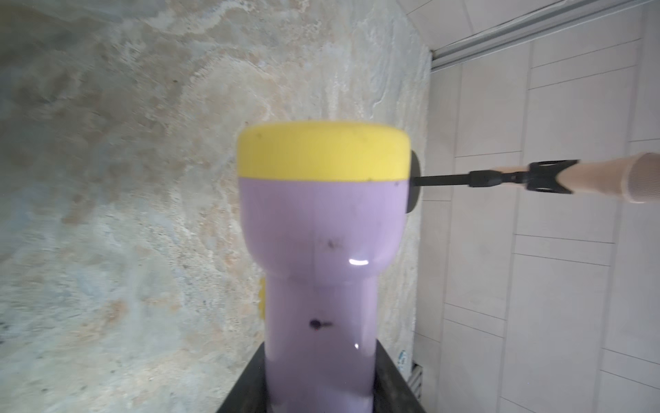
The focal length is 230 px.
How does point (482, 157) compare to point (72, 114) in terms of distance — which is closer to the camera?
point (72, 114)

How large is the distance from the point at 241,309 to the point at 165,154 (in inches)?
5.30

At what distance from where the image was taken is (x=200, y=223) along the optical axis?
0.180 meters

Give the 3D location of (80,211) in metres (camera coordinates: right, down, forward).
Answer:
(-0.138, -0.003, 0.132)

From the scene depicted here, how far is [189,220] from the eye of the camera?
0.571 ft

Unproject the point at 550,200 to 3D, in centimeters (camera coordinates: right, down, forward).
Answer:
(45.1, -3.0, 45.1)

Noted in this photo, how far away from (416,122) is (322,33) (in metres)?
0.282

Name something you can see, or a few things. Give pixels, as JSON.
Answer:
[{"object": "purple flashlight", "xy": [321, 232]}]

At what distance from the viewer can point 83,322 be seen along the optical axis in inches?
5.36

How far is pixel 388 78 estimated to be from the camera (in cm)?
37.3

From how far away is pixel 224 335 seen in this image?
7.90 inches

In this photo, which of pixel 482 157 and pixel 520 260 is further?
pixel 482 157

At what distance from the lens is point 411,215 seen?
480 millimetres

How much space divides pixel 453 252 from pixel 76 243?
0.636 m

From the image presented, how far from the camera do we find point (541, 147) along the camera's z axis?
46.0 cm

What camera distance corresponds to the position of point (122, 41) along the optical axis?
0.459 feet

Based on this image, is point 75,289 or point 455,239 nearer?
point 75,289

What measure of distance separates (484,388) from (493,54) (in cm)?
70.5
